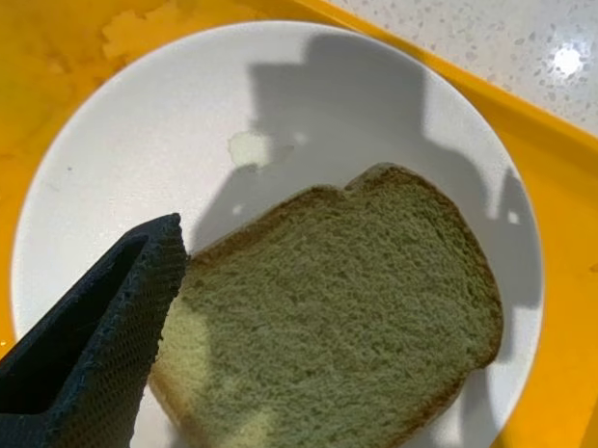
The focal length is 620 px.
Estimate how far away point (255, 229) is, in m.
0.227
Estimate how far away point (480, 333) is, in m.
0.241
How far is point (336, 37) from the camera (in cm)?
23.8
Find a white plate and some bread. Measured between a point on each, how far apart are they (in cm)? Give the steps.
White plate: pixel (251, 115), depth: about 23.9 cm
Bread: pixel (332, 329), depth: about 23.1 cm
Offset in the image plane: about 8.8 cm
Depth offset = 23.9 - 23.1 = 0.8 cm
Distance = sqrt(offset in the image plane^2 + depth offset^2) = sqrt(8.8^2 + 0.8^2) = 8.8 cm
